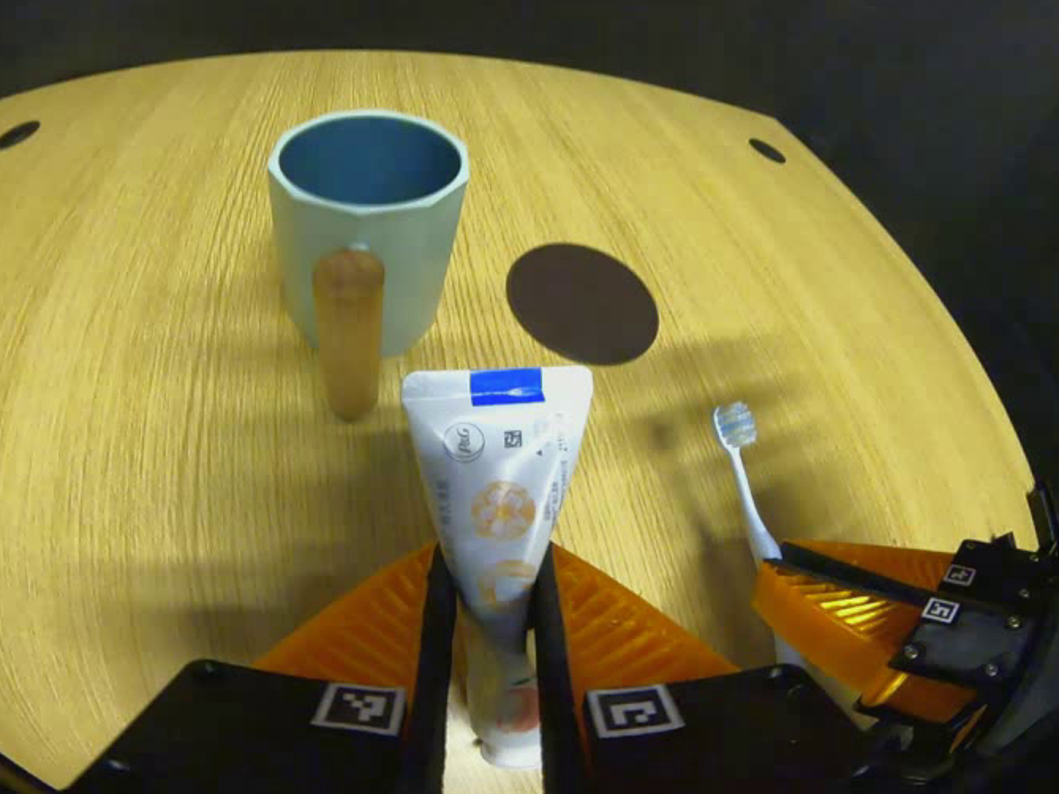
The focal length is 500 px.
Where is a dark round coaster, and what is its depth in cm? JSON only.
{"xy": [584, 306], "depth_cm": 30.7}
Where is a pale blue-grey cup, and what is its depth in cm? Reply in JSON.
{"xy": [373, 214], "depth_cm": 17.4}
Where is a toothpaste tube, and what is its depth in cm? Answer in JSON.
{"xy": [500, 419], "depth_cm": 12.1}
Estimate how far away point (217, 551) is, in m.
0.174
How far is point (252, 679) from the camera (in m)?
0.064
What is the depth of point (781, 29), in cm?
47.9
